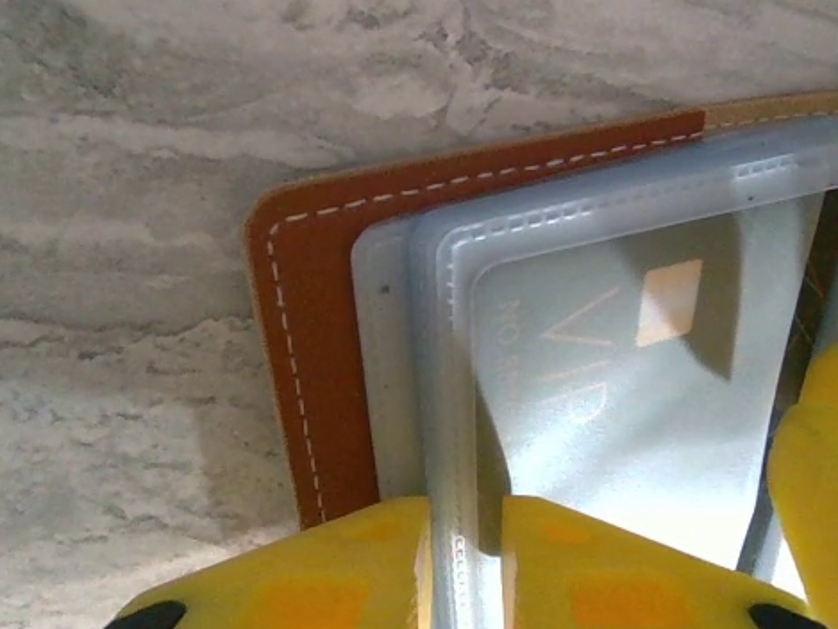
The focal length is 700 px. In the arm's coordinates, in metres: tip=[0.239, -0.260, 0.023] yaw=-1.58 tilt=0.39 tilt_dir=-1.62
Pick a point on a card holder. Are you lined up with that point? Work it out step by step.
Card holder: at (306, 343)
Spot straight below the gripper: (465, 534)
Error right in the image ≈ -0.017 m
Error up in the image ≈ 0.032 m
Image right, in the arm's axes = (cos(yaw), sin(yaw)) = (cos(-1.58), sin(-1.58)) = (-0.009, -1.000)
Image up, in the arm's axes = (-sin(yaw), cos(yaw)) = (1.000, -0.009)
Move = error right × image right + error up × image up = -0.017 × (-0.009, -1.000) + 0.032 × (1.000, -0.009) = (0.032, 0.017) m
New position = tip + move = (0.239, -0.260) + (0.032, 0.017) = (0.271, -0.243) m
Distance to move = √(0.032² + 0.017²) = 0.036 m
Lined up (within 0.02 m)? 0.036 ≥ 0.02, so no
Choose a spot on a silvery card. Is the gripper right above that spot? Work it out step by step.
Silvery card: at (626, 379)
Spot straight below the gripper: (465, 534)
Error right in the image ≈ 0.022 m
Error up in the image ≈ 0.019 m
Image right, in the arm's axes = (cos(yaw), sin(yaw)) = (cos(-1.58), sin(-1.58)) = (-0.009, -1.000)
Image up, in the arm's axes = (-sin(yaw), cos(yaw)) = (1.000, -0.009)
Move = error right × image right + error up × image up = 0.022 × (-0.009, -1.000) + 0.019 × (1.000, -0.009) = (0.019, -0.022) m
New position = tip + move = (0.239, -0.260) + (0.019, -0.022) = (0.258, -0.282) m
Distance to move = √(0.019² + (-0.022)²) = 0.029 m
Lined up (within 0.02 m)? 0.029 ≥ 0.02, so no
